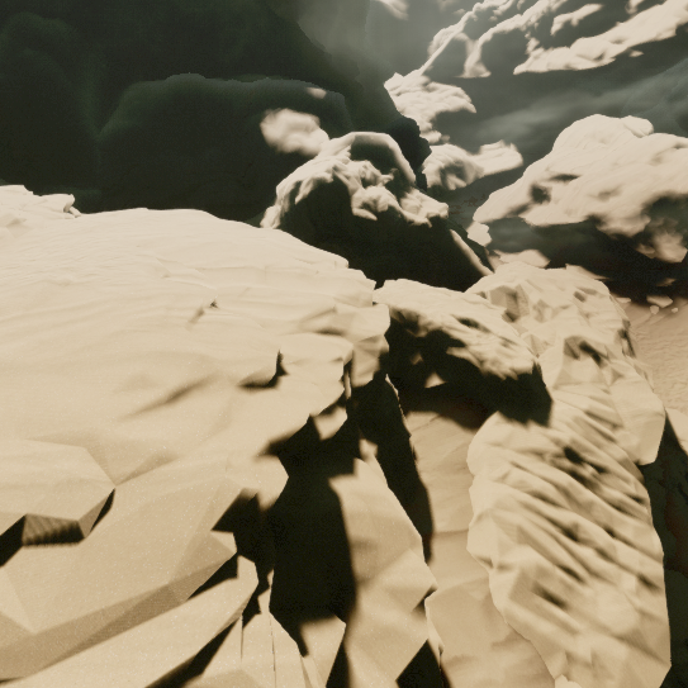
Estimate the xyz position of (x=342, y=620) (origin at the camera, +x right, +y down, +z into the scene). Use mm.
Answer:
(-12, 4244, 5979)

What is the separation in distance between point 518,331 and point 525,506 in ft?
23.3

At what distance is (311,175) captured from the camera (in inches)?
697

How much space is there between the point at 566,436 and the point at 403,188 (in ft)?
49.6

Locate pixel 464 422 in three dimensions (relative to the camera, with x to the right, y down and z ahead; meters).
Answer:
(3.61, 2.38, 11.88)

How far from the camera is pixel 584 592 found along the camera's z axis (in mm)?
9013

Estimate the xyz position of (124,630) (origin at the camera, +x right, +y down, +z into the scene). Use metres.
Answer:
(-2.25, 2.95, 4.08)

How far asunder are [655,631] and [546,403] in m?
6.04

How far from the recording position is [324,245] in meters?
19.0

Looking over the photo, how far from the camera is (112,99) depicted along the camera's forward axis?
2897 cm

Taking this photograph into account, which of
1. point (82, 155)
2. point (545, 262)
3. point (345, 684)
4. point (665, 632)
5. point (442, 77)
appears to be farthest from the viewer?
point (442, 77)

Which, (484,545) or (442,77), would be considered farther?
(442,77)

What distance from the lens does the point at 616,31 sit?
131ft

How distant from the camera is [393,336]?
13.5m

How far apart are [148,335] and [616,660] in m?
11.6

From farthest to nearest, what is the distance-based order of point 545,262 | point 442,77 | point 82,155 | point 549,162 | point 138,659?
point 442,77 > point 549,162 > point 545,262 > point 82,155 > point 138,659

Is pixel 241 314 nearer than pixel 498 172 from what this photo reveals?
Yes

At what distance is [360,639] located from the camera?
5.89 metres

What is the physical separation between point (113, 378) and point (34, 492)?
1.90 meters

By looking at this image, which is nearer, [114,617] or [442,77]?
[114,617]

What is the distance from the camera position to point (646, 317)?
73.8 ft

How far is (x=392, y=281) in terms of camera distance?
15137 millimetres

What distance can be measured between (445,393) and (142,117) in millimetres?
25291
